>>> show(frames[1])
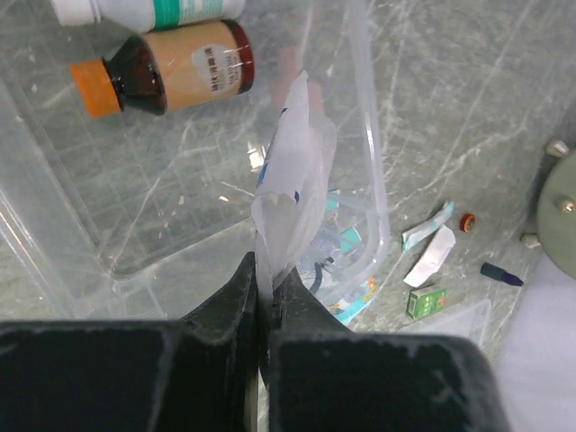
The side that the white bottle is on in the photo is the left.
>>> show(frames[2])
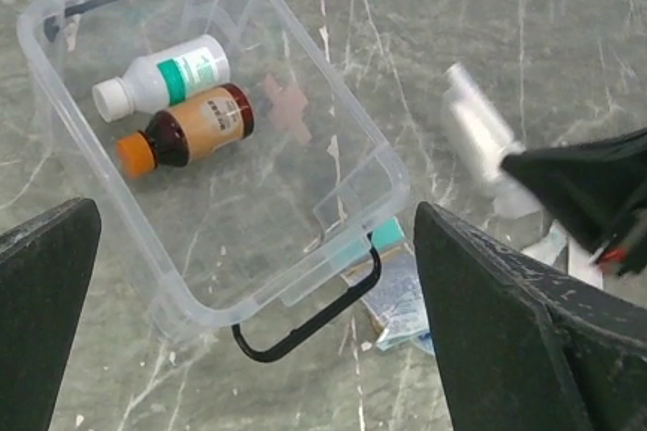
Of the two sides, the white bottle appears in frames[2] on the left.
